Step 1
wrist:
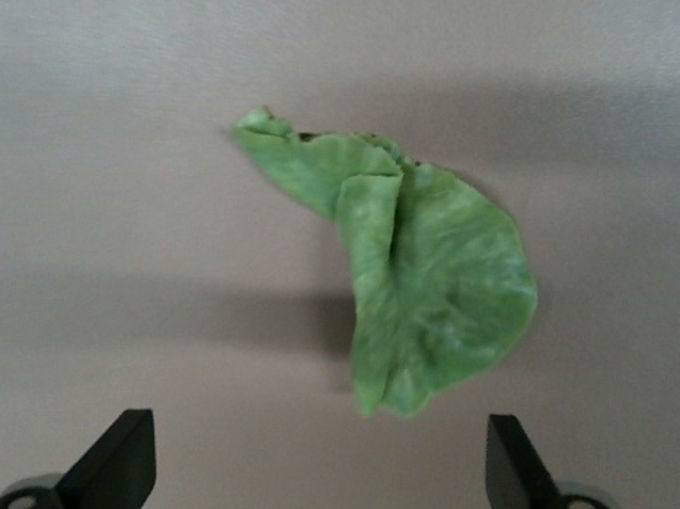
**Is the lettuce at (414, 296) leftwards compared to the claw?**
No

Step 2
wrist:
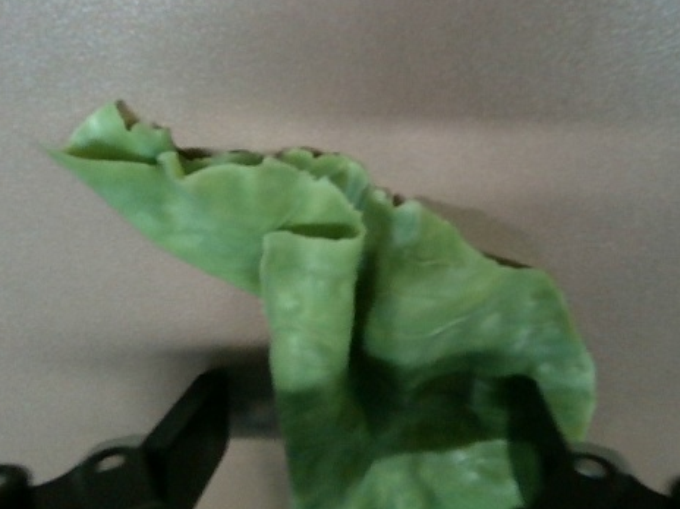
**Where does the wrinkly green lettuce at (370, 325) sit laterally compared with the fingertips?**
Right 3 millimetres

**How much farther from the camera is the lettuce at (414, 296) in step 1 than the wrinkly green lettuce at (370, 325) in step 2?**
110 millimetres

